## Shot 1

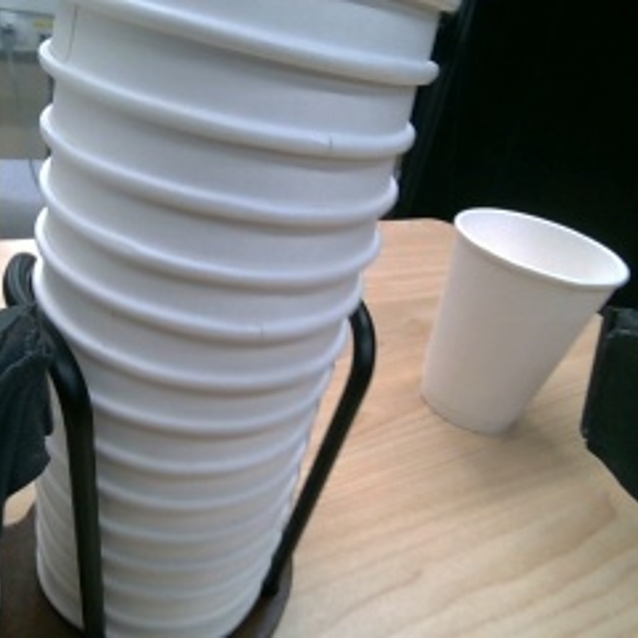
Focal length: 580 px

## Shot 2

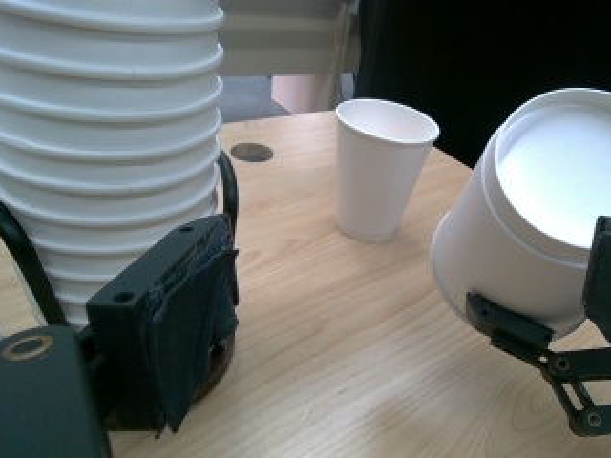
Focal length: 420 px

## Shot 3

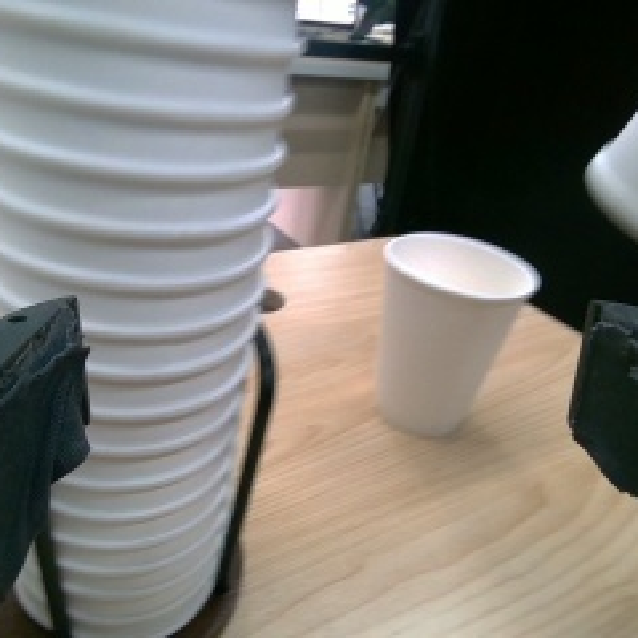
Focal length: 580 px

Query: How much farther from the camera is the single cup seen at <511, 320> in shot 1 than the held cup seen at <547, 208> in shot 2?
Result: 140 mm
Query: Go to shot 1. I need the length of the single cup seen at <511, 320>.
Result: approx. 124 mm
